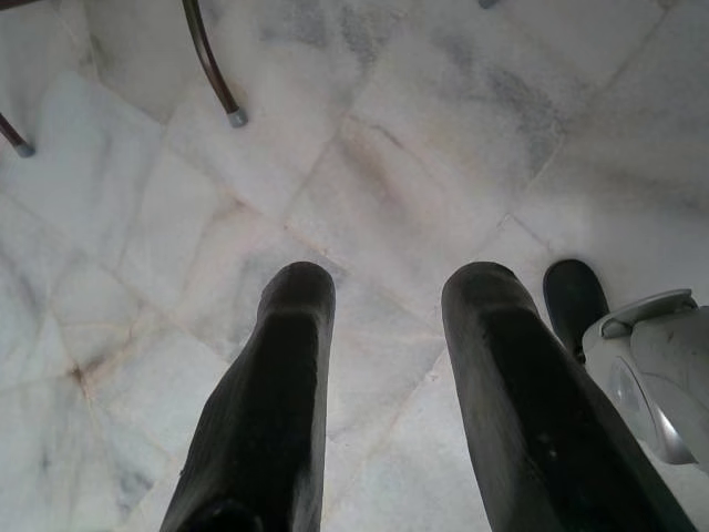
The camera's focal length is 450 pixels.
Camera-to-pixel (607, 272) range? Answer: Approximately 22.1 inches
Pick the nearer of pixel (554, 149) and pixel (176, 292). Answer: Pixel (554, 149)
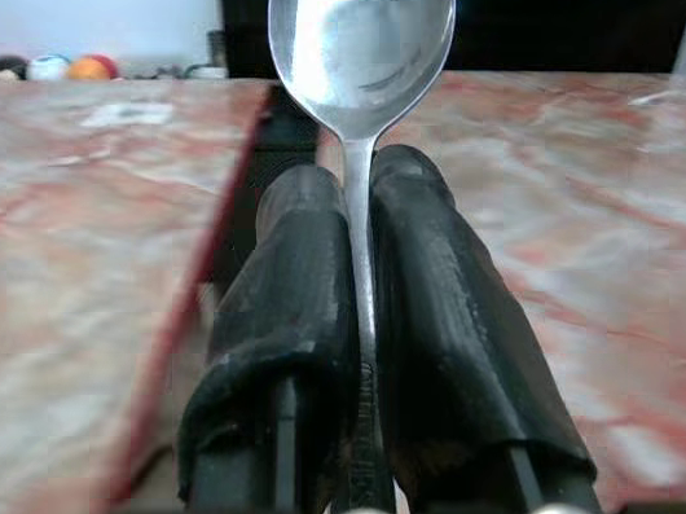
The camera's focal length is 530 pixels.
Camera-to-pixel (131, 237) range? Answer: Approximately 14.7 inches
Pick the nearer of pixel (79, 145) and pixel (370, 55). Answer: Pixel (370, 55)
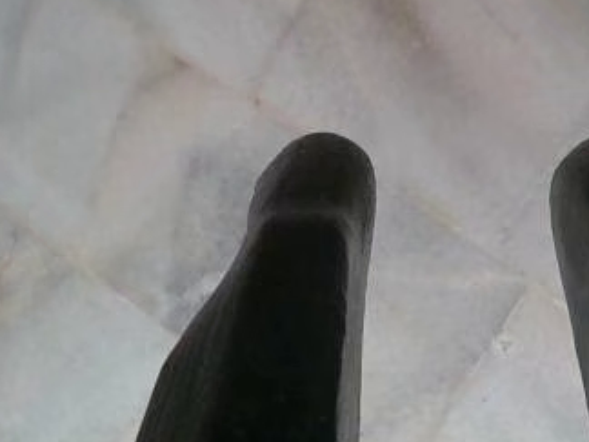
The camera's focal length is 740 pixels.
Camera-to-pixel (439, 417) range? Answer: Approximately 25.8 inches
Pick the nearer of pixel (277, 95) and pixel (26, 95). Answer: Pixel (277, 95)
